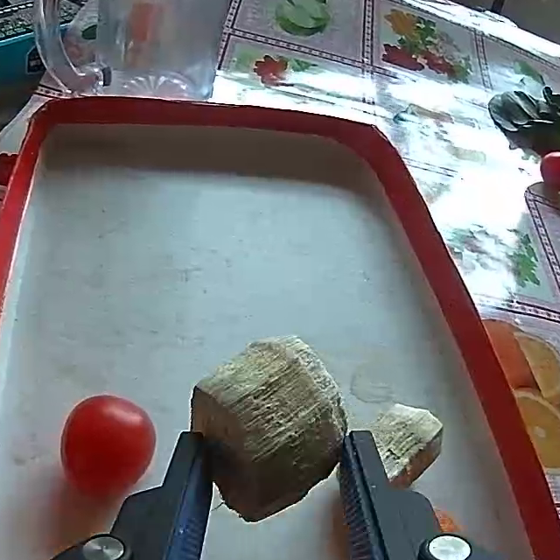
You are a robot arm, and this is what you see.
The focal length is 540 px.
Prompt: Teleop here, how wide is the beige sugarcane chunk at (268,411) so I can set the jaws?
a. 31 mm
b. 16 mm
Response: a.

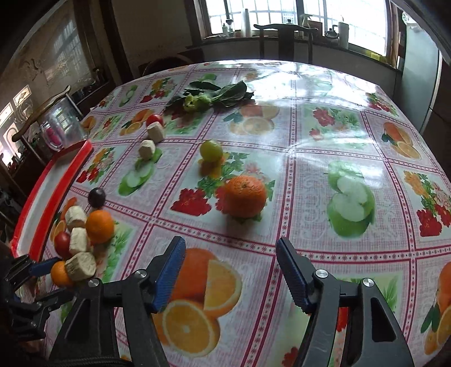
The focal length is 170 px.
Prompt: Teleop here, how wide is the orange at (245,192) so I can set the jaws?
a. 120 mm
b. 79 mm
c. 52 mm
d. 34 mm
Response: d.

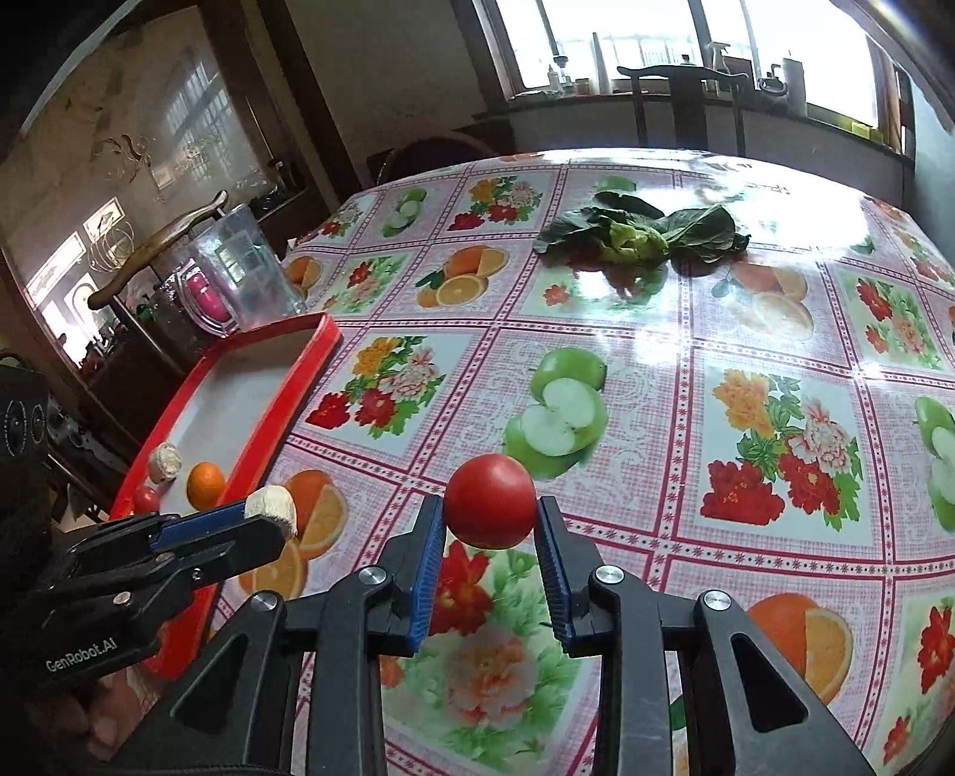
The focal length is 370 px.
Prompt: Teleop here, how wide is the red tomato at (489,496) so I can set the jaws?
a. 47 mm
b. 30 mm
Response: b.

